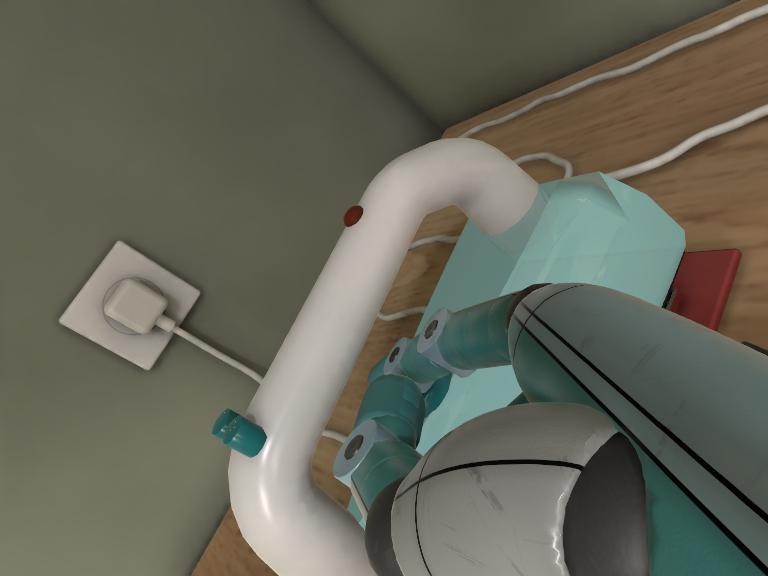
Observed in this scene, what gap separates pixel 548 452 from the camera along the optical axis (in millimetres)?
85

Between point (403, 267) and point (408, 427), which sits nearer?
point (408, 427)

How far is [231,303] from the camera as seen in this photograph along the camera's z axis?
0.54 metres

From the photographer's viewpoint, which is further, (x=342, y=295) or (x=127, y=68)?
(x=127, y=68)

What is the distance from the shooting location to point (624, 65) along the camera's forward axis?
441mm

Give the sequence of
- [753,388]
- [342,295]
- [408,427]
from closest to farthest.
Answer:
[753,388], [408,427], [342,295]

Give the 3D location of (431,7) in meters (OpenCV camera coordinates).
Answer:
(0.044, -0.260, 0.516)

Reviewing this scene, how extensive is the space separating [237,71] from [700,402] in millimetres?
556

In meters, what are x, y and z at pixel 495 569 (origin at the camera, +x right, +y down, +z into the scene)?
(0.018, 0.045, 0.090)

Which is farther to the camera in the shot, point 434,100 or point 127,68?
point 434,100

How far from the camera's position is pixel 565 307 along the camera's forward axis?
11.9 centimetres

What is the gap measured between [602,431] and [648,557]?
1.8 cm

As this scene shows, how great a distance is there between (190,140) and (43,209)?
5.46 inches

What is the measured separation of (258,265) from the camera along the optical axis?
21.79 inches

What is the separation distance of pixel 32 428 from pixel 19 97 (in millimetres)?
270

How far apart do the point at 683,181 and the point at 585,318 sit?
0.26 metres

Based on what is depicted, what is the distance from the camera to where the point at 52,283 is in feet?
1.52

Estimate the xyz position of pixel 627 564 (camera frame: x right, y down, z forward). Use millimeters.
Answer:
(33, 37, 75)

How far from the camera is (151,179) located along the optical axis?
1.653ft

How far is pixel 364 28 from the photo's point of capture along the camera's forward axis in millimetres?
583

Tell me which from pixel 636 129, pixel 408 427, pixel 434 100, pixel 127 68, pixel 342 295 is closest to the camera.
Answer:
pixel 408 427

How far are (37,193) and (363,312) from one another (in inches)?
14.64

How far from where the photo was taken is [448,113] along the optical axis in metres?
0.64
